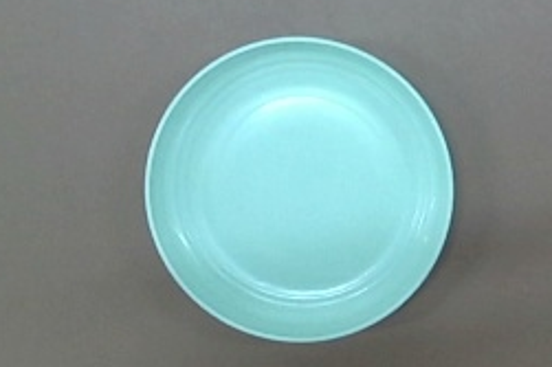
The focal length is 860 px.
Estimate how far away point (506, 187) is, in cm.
57.3
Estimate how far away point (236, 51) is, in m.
0.54
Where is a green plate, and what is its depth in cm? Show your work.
Position in the image: (297, 192)
Edge pixels: (144, 190), (454, 190)
Size in the image = 454 - 144 = 310 px
Physical size ≈ 19.8 cm
Depth = focal length · physical size / size in the image = 860 · 19.8 / 310 = 54.9 cm
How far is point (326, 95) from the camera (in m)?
0.56
